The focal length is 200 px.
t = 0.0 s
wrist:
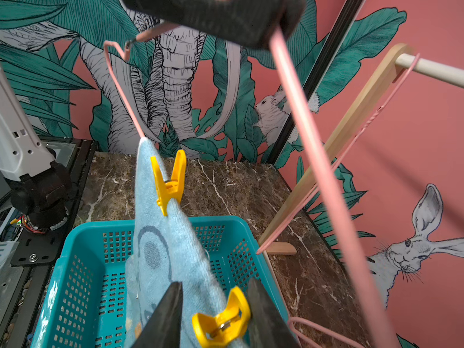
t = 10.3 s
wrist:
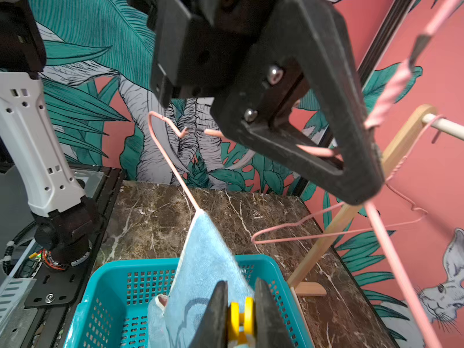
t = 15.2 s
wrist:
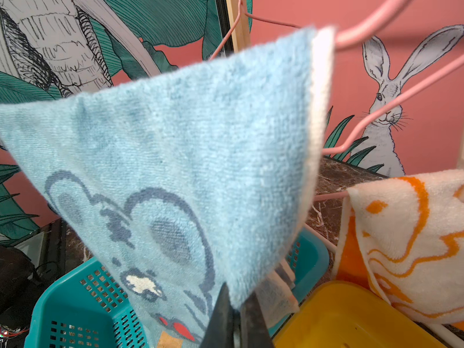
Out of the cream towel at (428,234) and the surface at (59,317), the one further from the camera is the surface at (59,317).
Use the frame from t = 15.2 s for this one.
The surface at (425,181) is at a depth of 13.3 cm.
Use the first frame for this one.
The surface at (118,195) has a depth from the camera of 50.9 cm.
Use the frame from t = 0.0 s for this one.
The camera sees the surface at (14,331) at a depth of 26.3 cm.
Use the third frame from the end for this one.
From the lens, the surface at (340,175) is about 66.5 cm away.
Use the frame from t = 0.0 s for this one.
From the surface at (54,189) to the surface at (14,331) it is 21.2 cm.
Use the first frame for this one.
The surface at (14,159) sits 27.1 cm from the camera.
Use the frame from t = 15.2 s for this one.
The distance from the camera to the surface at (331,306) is 27.0 cm.
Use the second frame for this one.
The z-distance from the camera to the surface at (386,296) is 53.4 cm.
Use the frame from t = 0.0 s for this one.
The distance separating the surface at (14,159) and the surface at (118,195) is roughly 25.1 cm.
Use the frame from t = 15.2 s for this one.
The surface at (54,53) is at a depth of 49.4 cm.
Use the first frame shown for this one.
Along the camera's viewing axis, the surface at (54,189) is 32.1 cm out.
